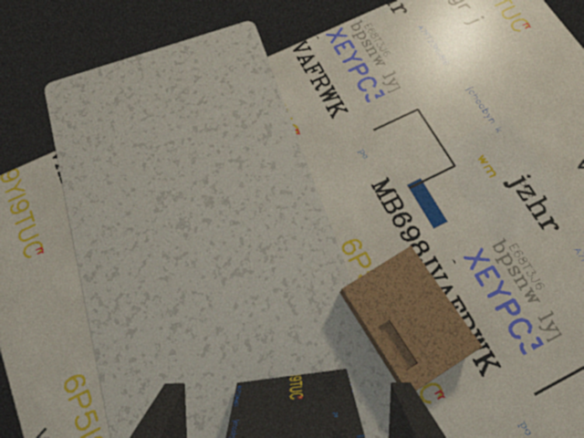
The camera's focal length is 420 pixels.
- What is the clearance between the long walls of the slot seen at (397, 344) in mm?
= 11
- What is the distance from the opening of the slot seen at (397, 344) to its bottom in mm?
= 6
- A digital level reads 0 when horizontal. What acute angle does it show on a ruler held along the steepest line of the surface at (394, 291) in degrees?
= 0
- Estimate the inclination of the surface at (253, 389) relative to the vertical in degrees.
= 26
